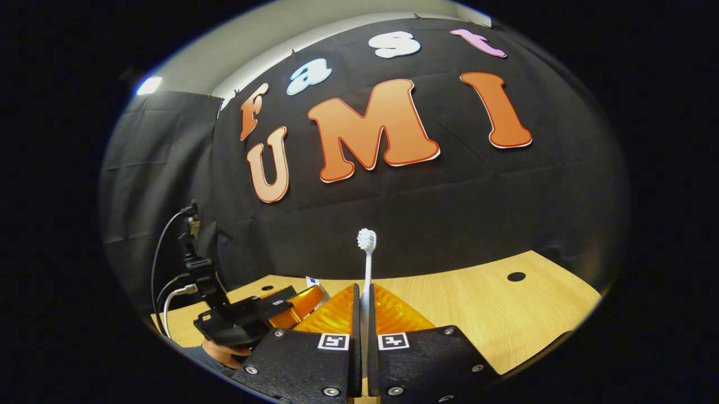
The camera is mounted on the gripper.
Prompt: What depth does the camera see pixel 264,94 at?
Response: I'd estimate 0.636 m.

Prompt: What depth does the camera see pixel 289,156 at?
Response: I'd estimate 0.607 m.

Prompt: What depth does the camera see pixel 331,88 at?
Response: I'd estimate 0.501 m.

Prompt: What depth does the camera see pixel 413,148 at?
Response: I'd estimate 0.440 m.

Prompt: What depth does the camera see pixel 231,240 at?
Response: I'd estimate 0.738 m.

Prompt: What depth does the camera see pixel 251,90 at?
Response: I'd estimate 0.681 m.

